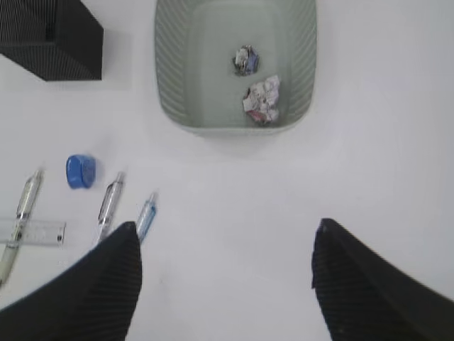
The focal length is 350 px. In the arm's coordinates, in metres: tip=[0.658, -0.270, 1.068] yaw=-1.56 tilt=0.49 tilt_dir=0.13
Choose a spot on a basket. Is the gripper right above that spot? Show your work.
Basket: pixel (167, 64)
Going straight down, the gripper lands at: (235, 193)
Gap right in the image ≈ -0.070 m
Gap up in the image ≈ 0.141 m
Image right, in the arm's axes = (cos(yaw), sin(yaw)) = (cos(-1.56), sin(-1.56)) = (0.011, -1.000)
Image up, in the arm's axes = (-sin(yaw), cos(yaw)) = (1.000, 0.011)
Move = gap right × image right + gap up × image up = -0.070 × (0.011, -1.000) + 0.141 × (1.000, 0.011) = (0.140, 0.072) m
New position = tip + move = (0.658, -0.270) + (0.140, 0.072) = (0.798, -0.198) m
Distance to move = √(0.140² + 0.072²) = 0.157 m
Lined up (within 0.02 m)? 0.157 ≥ 0.02, so no
